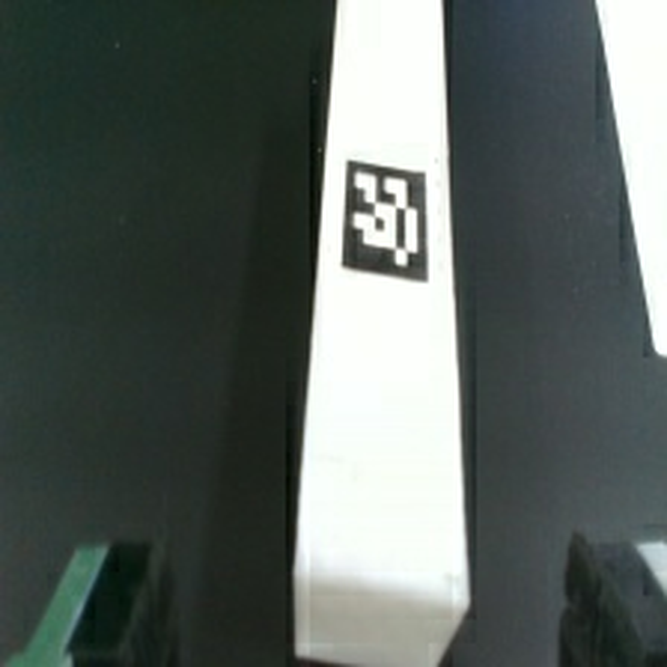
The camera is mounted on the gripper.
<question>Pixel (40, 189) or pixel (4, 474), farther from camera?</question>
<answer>pixel (40, 189)</answer>
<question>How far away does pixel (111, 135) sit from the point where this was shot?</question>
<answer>156 mm</answer>
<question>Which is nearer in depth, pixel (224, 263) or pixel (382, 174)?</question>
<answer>pixel (382, 174)</answer>
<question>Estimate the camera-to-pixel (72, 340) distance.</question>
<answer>130 mm</answer>
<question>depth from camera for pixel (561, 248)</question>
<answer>151 mm</answer>
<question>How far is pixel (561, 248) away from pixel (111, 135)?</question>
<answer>148 mm</answer>
